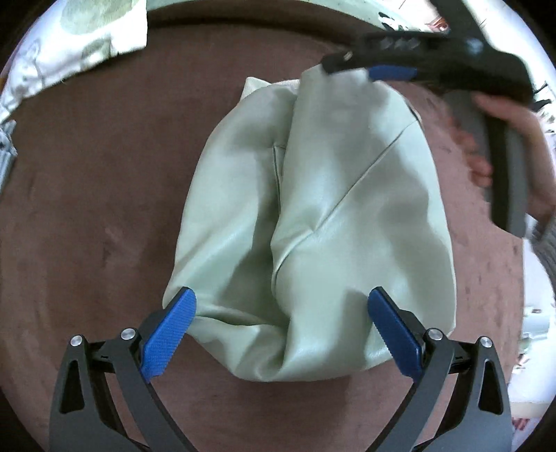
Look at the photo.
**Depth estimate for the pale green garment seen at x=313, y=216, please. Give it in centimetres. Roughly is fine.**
12 cm

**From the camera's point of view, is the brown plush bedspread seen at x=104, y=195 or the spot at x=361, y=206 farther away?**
the brown plush bedspread seen at x=104, y=195

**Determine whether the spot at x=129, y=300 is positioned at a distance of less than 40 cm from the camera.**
yes

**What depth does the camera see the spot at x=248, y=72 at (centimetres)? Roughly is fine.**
26 cm

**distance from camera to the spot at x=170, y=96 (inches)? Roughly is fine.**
9 in

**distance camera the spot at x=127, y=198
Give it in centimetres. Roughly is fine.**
18 cm

